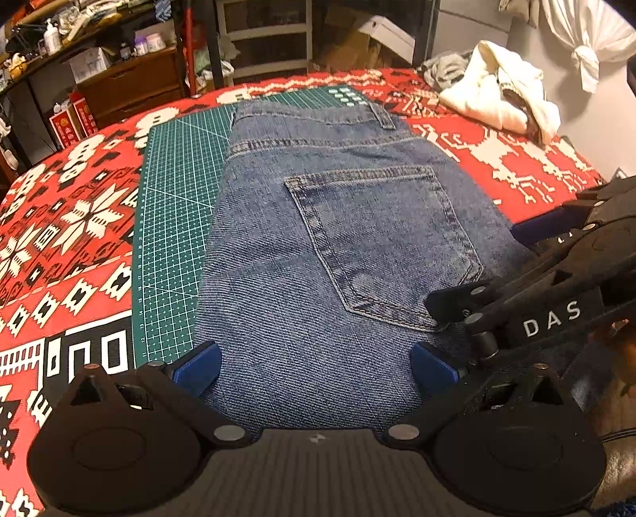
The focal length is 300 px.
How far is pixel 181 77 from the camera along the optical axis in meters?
0.97

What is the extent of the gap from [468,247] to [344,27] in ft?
4.72

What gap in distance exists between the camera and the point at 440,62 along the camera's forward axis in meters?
0.37

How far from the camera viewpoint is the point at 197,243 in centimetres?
20.3

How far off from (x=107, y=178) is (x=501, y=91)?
0.51m

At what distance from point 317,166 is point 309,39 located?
1.48 metres

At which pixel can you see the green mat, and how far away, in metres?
(175,223), 0.215 metres

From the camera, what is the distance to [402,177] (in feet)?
0.69

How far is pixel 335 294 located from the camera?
16.5 centimetres

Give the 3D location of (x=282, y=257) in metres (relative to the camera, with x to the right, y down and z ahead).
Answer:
(-0.021, -0.011, 0.171)

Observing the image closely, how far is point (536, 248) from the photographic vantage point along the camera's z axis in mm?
181

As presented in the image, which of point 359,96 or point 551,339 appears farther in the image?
point 359,96

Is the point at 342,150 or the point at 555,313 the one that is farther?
the point at 342,150

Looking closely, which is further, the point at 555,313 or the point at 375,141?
the point at 375,141

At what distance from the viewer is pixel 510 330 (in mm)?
81

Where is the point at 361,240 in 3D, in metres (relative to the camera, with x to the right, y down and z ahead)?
(0.027, -0.023, 0.182)

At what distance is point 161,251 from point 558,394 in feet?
0.79

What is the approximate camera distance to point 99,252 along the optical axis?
0.20 metres
